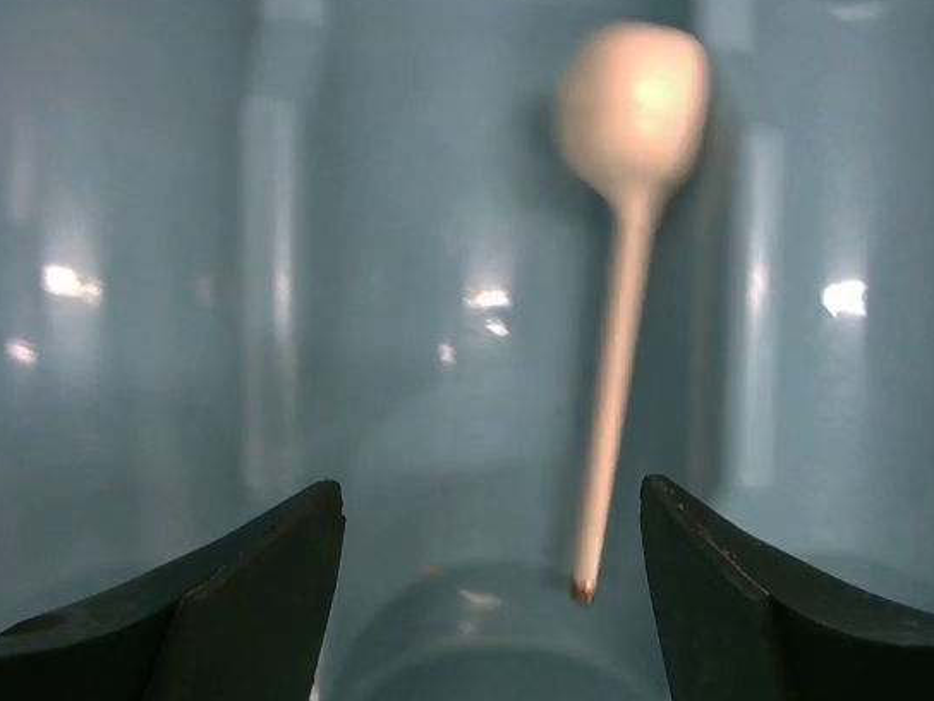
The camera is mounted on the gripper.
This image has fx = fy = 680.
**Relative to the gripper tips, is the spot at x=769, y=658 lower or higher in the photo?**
lower

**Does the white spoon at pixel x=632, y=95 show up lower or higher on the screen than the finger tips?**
higher

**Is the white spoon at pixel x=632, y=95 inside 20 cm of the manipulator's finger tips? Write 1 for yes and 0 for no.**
1

